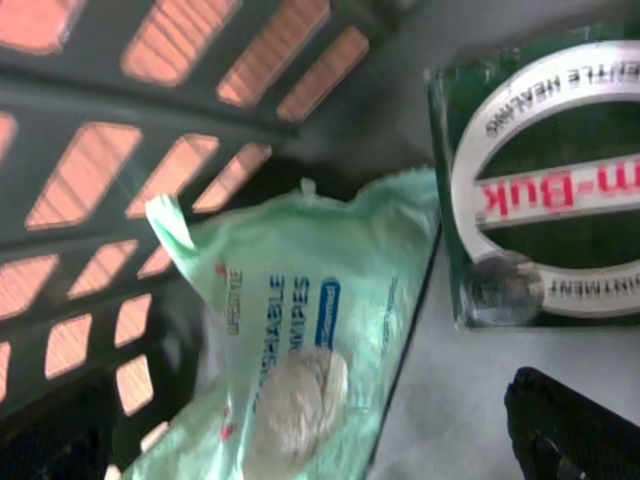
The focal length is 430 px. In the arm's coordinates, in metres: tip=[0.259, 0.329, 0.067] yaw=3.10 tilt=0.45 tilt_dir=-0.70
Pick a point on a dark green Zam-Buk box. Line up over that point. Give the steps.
Dark green Zam-Buk box: at (580, 120)
Going straight down, the gripper lands at: (320, 371)
Offset right in the picture: about 0.051 m
Offset up in the picture: about 0.059 m
Picture right, in the arm's axes = (cos(yaw), sin(yaw)) = (cos(3.10), sin(3.10)) = (-0.999, 0.042)
Picture up, in the arm's axes = (-sin(yaw), cos(yaw)) = (-0.042, -0.999)
Move = offset right * picture right + offset up * picture up = 0.051 * (-0.999, 0.042) + 0.059 * (-0.042, -0.999) = (-0.053, -0.057) m
Goal = tip + move = (0.259, 0.329) + (-0.053, -0.057) = (0.206, 0.272) m
Length of the move = sqrt((-0.053)^2 + (-0.057)^2) = 0.078 m
Already lined up (within 0.02 m)? 0.078 >= 0.02, so no
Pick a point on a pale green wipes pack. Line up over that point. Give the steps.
Pale green wipes pack: at (302, 266)
Going straight down, the gripper lands at: (320, 371)
Offset right in the picture: about -0.004 m
Offset up in the picture: about 0.027 m
Picture right, in the arm's axes = (cos(yaw), sin(yaw)) = (cos(3.10), sin(3.10)) = (-0.999, 0.042)
Picture up, in the arm's axes = (-sin(yaw), cos(yaw)) = (-0.042, -0.999)
Move = offset right * picture right + offset up * picture up = -0.004 * (-0.999, 0.042) + 0.027 * (-0.042, -0.999) = (0.003, -0.027) m
Goal = tip + move = (0.259, 0.329) + (0.003, -0.027) = (0.262, 0.302) m
Length of the move = sqrt(0.003^2 + (-0.027)^2) = 0.027 m
Already lined up (within 0.02 m)? 0.027 >= 0.02, so no
